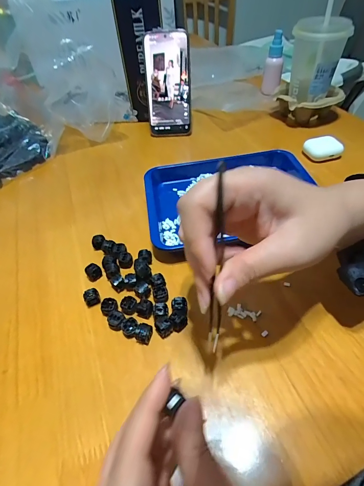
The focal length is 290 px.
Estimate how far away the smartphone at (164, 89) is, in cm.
49.9
